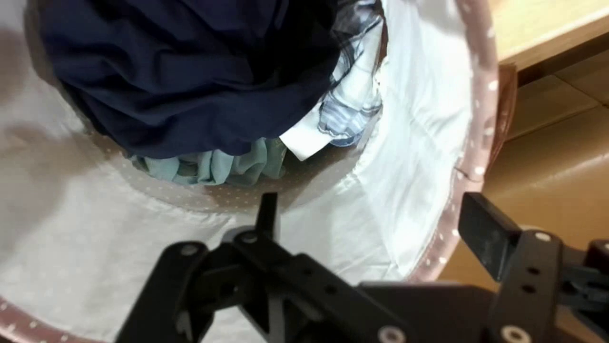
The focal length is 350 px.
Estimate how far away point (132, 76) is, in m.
0.30
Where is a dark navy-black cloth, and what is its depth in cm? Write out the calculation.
Position in the image: (190, 90)
Edge pixels: (58, 79), (329, 79)
Span in the image = 329 - 58 = 271 px
Real span ~ 24.6 cm
Distance from the camera = focal length * real span / span in the image = 350 * 24.6 / 271 = 31.8 cm
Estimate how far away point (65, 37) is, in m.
0.29
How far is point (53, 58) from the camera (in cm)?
29.8
